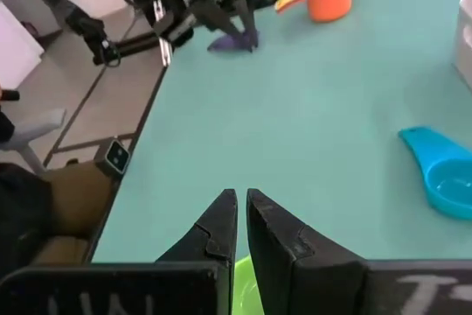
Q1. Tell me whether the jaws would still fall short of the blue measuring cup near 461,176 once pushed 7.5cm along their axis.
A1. Yep

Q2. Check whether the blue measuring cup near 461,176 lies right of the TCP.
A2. Yep

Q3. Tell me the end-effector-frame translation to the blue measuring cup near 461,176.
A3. 19.7cm to the right, 4.7cm down, 12.6cm forward

